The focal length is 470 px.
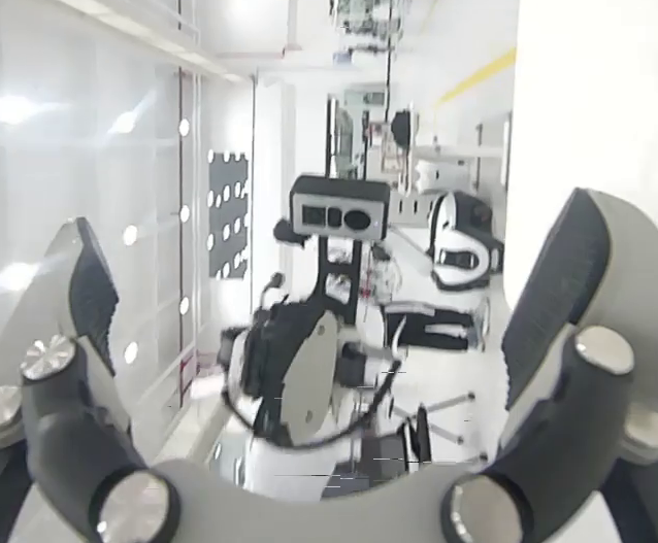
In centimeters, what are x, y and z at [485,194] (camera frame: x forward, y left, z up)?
(326.1, -110.9, 58.2)

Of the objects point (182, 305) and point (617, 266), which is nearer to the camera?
point (617, 266)

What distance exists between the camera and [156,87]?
6.941 meters

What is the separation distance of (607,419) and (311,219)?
0.250 m

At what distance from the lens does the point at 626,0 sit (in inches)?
13.19

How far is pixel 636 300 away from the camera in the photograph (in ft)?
0.258

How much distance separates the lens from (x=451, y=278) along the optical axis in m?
2.688

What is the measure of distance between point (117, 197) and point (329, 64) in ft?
12.716

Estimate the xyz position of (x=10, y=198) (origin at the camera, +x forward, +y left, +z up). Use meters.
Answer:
(5.045, 3.648, 0.868)

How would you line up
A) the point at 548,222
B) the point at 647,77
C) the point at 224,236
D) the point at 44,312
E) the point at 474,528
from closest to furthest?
the point at 474,528
the point at 44,312
the point at 647,77
the point at 548,222
the point at 224,236

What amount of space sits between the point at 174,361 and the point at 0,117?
178.63 inches

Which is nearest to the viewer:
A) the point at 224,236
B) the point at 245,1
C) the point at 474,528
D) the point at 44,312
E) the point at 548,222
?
the point at 474,528

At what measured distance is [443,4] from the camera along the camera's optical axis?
4.370 metres

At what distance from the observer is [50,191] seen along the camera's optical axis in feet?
18.030

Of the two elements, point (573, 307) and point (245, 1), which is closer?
point (573, 307)

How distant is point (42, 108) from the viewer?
5.249 meters

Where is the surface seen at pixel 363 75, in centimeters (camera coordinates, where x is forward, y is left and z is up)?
(691.7, -54.7, 316.8)

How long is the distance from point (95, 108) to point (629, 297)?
7.111 m

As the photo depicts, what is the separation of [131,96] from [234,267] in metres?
3.290

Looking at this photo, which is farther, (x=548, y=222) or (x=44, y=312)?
(x=548, y=222)

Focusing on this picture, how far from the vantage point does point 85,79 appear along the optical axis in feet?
18.798

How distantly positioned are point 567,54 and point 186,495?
0.519 metres

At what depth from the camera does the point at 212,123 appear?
299.01 inches
